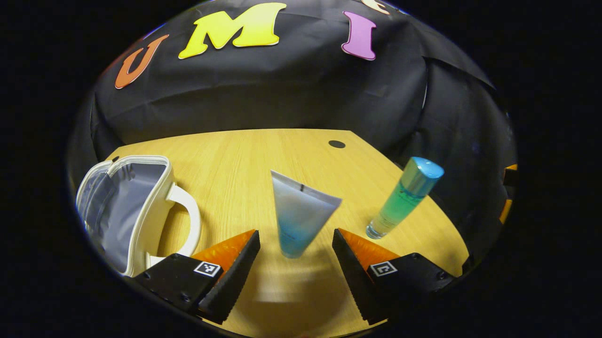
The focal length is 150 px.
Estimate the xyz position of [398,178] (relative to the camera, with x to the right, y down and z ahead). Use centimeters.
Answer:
(22.9, 1.9, 29.5)

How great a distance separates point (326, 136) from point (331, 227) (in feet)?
1.129

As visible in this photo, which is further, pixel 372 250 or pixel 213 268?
pixel 372 250

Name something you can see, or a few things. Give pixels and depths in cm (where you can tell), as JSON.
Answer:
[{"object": "blue cap", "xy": [421, 175], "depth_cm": 9.9}, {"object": "upright pale-blue squeeze tube", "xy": [298, 217]}]

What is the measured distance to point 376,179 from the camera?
283 mm

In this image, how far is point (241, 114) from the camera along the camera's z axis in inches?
16.26

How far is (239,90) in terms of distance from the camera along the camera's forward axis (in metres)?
0.355

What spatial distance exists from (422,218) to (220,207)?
347 millimetres

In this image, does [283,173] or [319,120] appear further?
[319,120]

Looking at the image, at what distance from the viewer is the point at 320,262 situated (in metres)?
0.137

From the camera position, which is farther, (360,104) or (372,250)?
(360,104)

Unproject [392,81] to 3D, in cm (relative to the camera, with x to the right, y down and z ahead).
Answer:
(37.5, -41.5, 41.1)

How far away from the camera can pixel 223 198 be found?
20.1 centimetres

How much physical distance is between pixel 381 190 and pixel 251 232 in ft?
0.785

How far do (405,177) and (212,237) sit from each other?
22.8 cm

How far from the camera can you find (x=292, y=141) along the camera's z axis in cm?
39.6

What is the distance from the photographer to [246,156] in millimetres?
313

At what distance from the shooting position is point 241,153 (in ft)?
1.052
